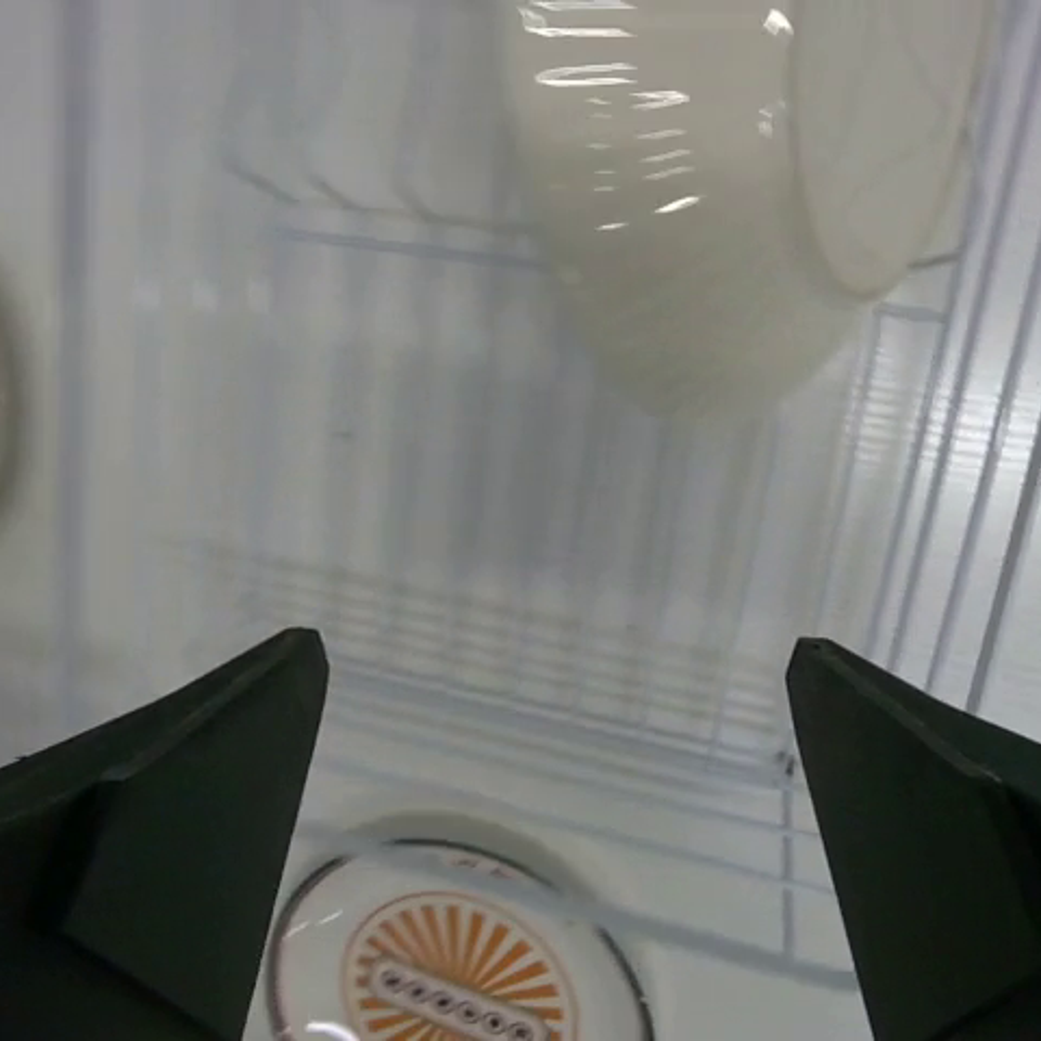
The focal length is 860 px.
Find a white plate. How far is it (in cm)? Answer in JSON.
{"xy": [384, 953], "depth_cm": 43.4}
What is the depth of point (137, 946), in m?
0.085
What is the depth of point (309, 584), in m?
0.407
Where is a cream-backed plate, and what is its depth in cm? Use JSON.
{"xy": [740, 163], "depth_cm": 17.3}
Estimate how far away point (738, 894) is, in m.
0.388
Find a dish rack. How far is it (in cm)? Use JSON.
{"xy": [558, 586], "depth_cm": 37.9}
